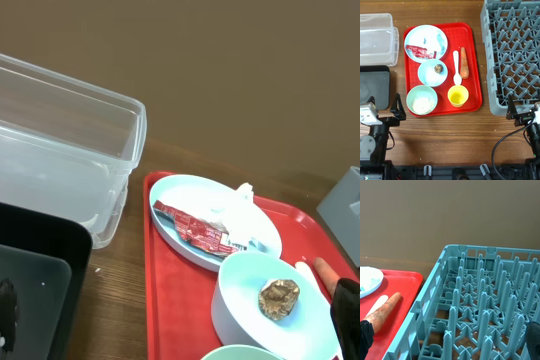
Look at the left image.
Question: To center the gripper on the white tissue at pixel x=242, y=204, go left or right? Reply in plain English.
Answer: To center on the white tissue at pixel x=242, y=204, the arm must translate right.

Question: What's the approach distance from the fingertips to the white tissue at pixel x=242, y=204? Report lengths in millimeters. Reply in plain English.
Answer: The approach-axis offset between the TCP and the white tissue at pixel x=242, y=204 is 347 mm.

